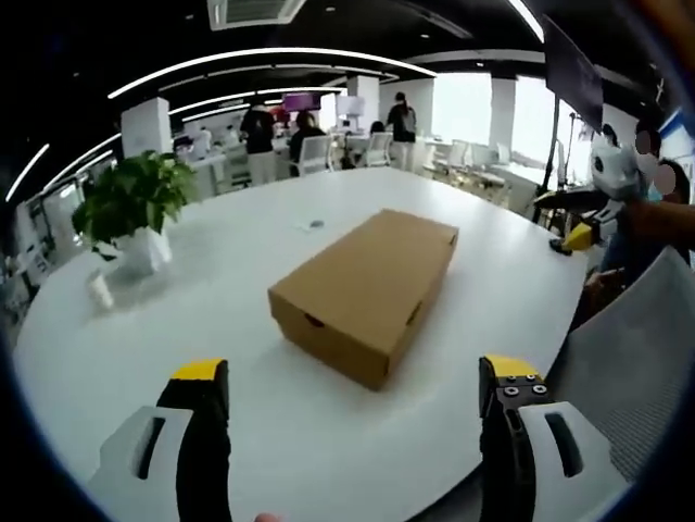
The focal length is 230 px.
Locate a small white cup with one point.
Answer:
[101,291]

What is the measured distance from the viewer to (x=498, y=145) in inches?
127.73

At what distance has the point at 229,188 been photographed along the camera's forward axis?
109.18 inches

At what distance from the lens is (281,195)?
841mm

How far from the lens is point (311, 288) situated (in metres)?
0.25

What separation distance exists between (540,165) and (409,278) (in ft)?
16.14

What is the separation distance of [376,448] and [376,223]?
1.090ft

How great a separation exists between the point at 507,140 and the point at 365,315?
5.25 meters

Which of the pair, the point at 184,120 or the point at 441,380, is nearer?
the point at 441,380

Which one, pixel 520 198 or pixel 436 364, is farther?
pixel 520 198

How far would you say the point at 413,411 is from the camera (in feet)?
0.69

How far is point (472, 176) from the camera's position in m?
3.45

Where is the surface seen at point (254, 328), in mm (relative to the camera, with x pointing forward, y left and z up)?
(311, 151, -102)

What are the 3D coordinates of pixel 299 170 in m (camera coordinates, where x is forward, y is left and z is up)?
(2.565, 0.675, 1.081)

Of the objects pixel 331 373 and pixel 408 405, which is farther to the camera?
pixel 331 373

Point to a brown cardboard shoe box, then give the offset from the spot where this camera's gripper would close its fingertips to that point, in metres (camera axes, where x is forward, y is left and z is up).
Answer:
[367,288], offset (0.128, -0.016, 0.019)

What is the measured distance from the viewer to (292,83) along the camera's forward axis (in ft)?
16.94

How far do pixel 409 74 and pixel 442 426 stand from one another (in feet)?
23.79

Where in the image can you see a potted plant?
(130,212)

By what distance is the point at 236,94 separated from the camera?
455.7 centimetres

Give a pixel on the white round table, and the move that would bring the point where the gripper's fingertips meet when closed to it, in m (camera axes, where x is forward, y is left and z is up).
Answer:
(217, 272), offset (0.301, 0.288, 0.025)
